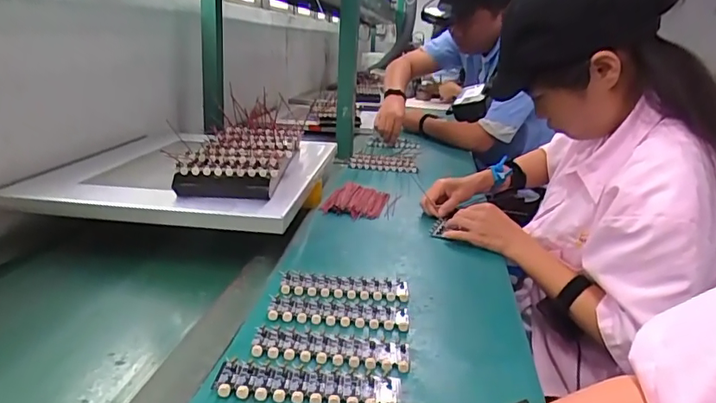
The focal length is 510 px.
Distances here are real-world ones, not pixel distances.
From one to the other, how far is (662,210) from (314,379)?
429 mm

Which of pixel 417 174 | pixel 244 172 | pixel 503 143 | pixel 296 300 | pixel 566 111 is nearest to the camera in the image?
pixel 296 300

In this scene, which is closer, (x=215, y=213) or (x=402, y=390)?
(x=402, y=390)

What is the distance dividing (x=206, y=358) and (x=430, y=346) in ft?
0.739

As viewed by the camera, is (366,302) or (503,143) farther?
(503,143)

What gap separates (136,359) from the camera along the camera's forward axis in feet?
1.647

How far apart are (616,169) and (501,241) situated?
0.624ft

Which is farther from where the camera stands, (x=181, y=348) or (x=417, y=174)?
(x=417, y=174)

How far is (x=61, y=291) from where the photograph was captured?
0.619 m

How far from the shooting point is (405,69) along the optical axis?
1.637 m

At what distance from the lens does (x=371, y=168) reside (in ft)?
4.054

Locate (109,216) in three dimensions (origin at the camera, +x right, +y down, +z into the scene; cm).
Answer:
(-34.4, 2.1, 70.6)

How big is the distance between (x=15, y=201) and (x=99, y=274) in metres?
0.189

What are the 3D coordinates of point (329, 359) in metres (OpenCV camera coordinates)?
(-0.028, 0.152, 0.494)

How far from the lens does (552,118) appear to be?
70.2 centimetres

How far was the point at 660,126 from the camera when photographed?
620 millimetres

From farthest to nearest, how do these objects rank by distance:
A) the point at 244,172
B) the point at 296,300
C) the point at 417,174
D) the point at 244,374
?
the point at 417,174 > the point at 244,172 > the point at 296,300 > the point at 244,374

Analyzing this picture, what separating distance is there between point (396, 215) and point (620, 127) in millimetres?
380

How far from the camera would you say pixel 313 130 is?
1.776m

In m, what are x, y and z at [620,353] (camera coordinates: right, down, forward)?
(0.320, 0.185, 0.627)

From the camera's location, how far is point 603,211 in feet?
2.095

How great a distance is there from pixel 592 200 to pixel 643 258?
11.6 centimetres

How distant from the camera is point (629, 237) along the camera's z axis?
1.997ft
